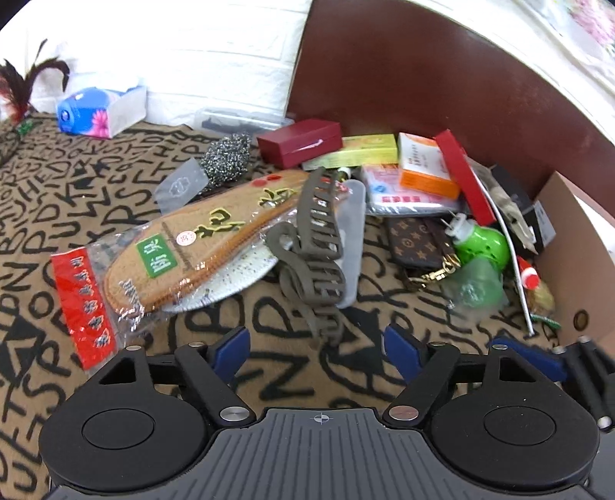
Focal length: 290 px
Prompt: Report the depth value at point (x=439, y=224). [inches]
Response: 11.4 inches

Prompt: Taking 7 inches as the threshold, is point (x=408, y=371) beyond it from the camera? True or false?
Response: false

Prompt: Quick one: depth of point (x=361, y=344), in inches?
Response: 8.2 inches

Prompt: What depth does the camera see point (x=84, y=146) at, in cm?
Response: 28.6 centimetres

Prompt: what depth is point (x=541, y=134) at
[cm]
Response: 30.0 centimetres

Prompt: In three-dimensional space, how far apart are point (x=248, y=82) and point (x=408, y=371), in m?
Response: 0.405 metres

